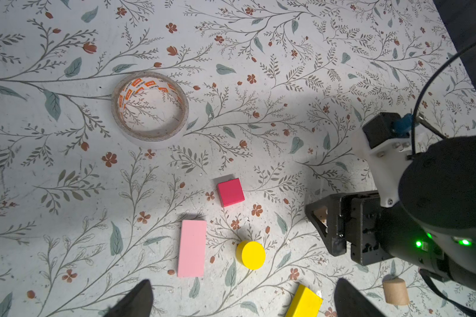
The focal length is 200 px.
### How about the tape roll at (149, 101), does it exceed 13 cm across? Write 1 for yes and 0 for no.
0

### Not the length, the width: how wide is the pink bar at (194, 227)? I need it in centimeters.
Close to 2.9 cm.

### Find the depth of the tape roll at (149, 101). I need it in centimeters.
Approximately 27.4 cm.

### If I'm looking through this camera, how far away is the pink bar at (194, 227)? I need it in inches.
Somewhere near 9.4 in.

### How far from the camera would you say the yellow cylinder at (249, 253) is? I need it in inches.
It's 9.3 in away.

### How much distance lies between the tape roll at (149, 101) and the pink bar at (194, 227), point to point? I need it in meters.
Around 0.174 m.

